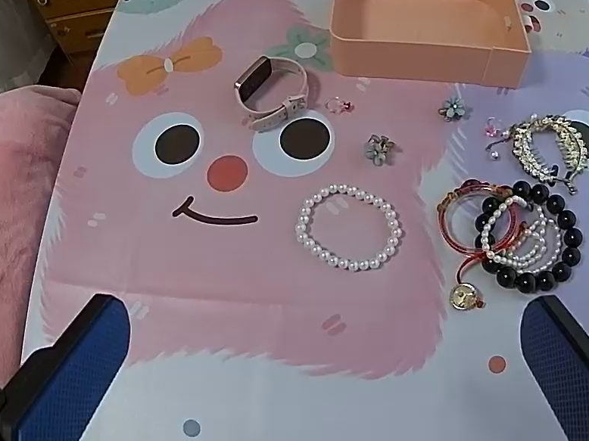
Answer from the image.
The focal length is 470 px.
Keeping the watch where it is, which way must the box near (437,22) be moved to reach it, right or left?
left
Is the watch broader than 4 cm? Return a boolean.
true
